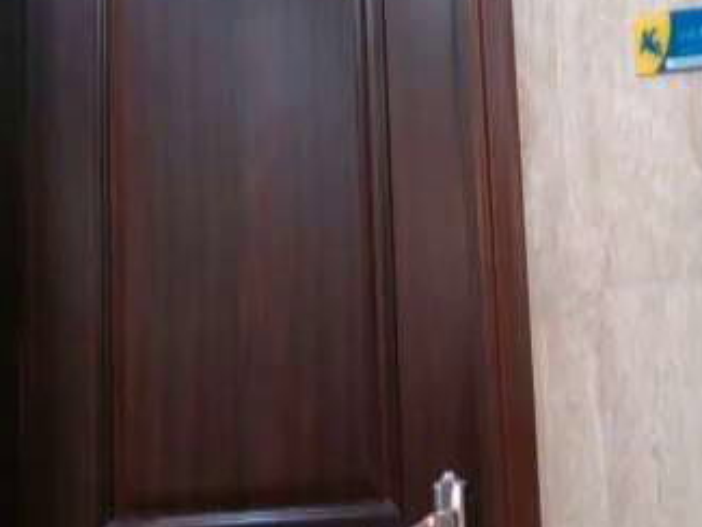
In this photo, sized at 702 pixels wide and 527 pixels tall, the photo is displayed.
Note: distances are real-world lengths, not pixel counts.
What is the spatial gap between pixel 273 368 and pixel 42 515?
0.379 meters

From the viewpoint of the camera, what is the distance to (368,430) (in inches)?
39.79

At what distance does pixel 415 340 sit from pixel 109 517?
19.29 inches

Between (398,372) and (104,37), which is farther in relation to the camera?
(104,37)

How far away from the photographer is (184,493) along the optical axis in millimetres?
1054

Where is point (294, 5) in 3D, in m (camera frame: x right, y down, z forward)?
(-0.079, -0.291, 1.116)

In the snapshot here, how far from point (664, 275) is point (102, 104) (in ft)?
2.783

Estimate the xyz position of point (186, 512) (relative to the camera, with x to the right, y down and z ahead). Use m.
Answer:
(-0.235, 0.272, 1.050)

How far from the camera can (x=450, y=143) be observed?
3.401ft

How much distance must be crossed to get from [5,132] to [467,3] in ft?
2.289

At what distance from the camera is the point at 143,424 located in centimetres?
107.9

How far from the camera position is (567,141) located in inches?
35.88

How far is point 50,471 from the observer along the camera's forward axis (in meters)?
1.097

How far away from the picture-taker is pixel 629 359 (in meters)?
0.858

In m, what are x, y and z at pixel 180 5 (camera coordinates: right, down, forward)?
(-0.254, -0.293, 1.154)

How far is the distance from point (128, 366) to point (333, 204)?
354 mm

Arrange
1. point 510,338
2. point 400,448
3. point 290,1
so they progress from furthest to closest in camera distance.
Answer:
point 290,1, point 400,448, point 510,338

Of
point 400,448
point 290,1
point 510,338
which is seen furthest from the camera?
point 290,1

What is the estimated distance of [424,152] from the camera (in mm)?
1044

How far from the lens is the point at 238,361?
1063 mm

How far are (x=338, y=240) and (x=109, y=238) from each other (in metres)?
0.349

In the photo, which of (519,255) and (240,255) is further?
(240,255)

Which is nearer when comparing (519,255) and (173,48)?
(519,255)
